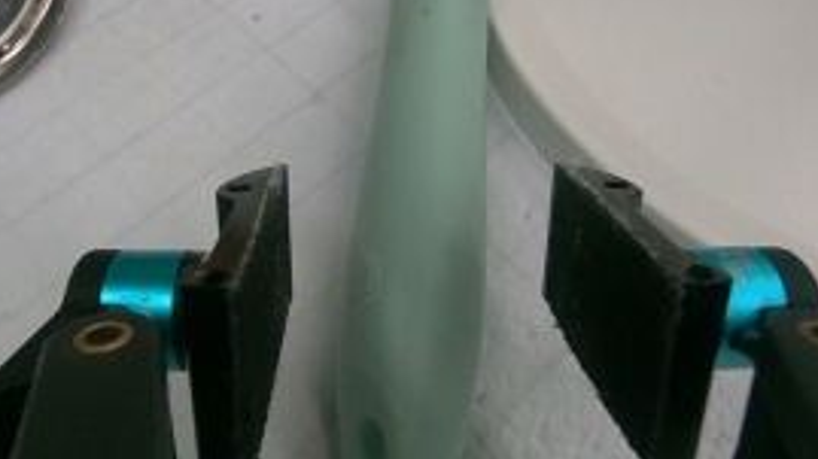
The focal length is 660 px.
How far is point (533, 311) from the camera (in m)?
0.128
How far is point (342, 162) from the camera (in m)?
0.147
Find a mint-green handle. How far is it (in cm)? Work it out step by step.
Pixel: (415, 196)
Endpoints: (353, 235), (486, 247)
Size in the image = √((486 - 353)² + (247 - 235)²) = 134 px
Actual size ≈ 1.9 cm
Distance = focal length · actual size / size in the image = 660 · 1.9 / 134 = 9.4 cm
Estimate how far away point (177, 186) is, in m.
0.146
